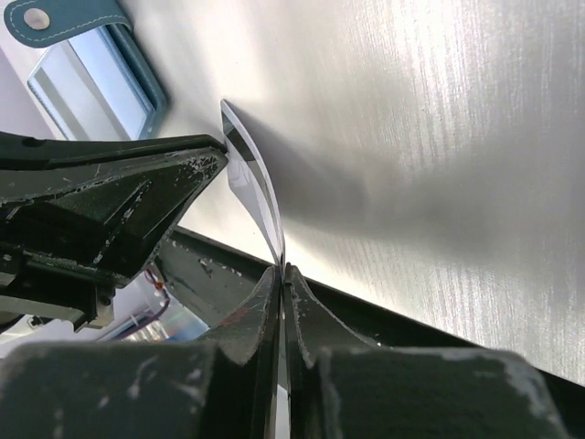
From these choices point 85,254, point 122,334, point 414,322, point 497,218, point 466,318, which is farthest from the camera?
point 122,334

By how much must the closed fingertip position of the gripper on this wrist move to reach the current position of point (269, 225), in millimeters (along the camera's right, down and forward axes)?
(-6, -19, 8)

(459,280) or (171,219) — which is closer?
(459,280)

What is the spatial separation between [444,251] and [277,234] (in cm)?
6.9

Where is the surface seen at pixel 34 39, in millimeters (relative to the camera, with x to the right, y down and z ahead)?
(-116, -82, 160)

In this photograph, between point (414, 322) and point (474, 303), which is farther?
point (414, 322)

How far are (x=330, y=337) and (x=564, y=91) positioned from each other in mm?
65

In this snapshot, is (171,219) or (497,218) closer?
(497,218)

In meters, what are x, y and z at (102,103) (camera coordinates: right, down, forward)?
(-0.139, -0.087, 0.260)

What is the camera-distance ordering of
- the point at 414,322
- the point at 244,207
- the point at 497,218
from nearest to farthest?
1. the point at 497,218
2. the point at 414,322
3. the point at 244,207

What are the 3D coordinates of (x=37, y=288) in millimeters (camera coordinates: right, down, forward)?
(-113, 29, 157)

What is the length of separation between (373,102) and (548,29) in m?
0.04

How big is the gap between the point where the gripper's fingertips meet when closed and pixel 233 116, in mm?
69

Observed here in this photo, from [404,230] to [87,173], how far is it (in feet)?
0.42

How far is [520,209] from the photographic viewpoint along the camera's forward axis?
0.270 feet

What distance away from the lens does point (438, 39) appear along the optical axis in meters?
0.08

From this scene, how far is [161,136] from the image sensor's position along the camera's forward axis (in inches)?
9.24

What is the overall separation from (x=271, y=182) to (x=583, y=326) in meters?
0.12

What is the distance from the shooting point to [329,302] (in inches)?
6.98

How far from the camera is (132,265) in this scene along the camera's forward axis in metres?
0.18

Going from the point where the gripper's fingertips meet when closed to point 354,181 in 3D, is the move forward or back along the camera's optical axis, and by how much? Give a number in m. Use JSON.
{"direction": "back", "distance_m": 0.029}

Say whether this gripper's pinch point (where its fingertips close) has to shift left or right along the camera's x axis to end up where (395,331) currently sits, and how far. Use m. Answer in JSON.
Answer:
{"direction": "right", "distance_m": 0.047}

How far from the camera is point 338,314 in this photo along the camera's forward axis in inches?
6.91

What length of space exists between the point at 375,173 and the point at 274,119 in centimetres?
4.7

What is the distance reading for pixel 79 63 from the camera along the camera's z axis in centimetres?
25.4

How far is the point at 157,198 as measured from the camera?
0.566ft

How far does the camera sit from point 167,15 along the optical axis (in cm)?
15.3
